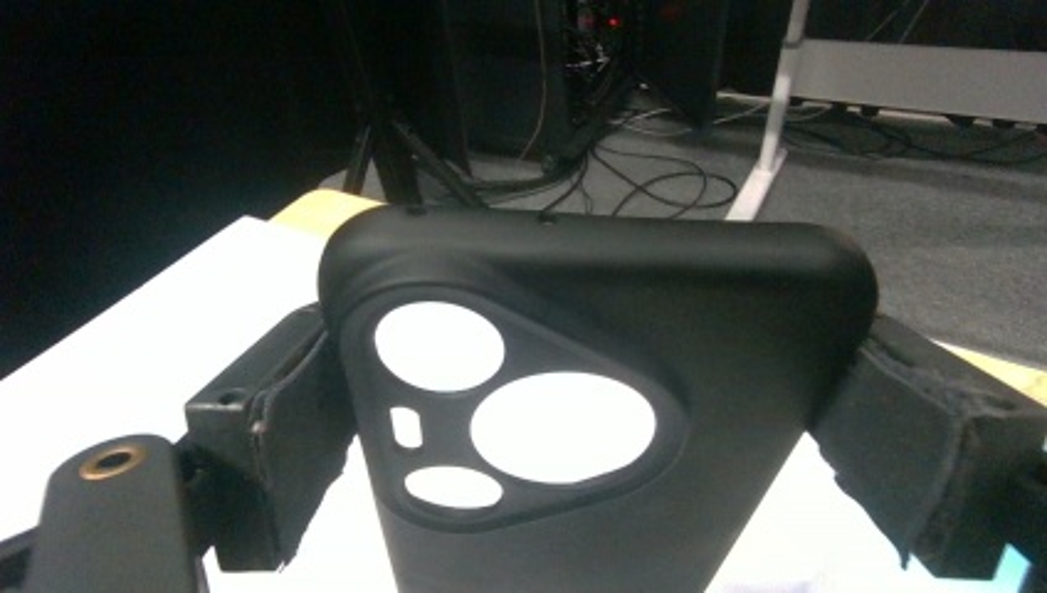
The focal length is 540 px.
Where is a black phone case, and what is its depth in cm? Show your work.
Location: (593, 408)
Edge pixels: (354, 399), (825, 399)
Apparent span = 825 - 354 = 471 px
True span ≈ 7.2 cm
Depth = focal length * true span / apparent span = 540 * 7.2 / 471 = 8.3 cm
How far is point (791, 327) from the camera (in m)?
0.074
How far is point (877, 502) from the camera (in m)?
0.075
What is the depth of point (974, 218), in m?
1.390
